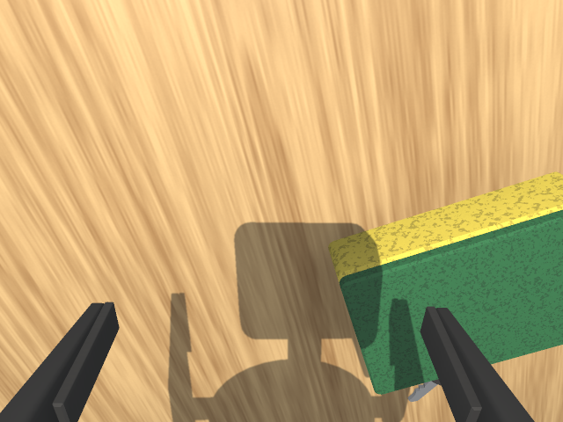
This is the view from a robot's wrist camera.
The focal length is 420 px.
| the sponge at (462,272) forward distance from tips along the gripper's pointing direction | 43mm |
| lateral gap from the jaws to the sponge at (462,272) | Right: 75mm |
| jaw alignment to the spot at pixel (143,416) | Left: 76mm, down: 138mm |
| fingertip-to-spot at pixel (175,196) displacement | Left: 42mm, up: 1mm, forward: 71mm |
| distance, fingertips to the spot at pixel (480,96) | 123mm |
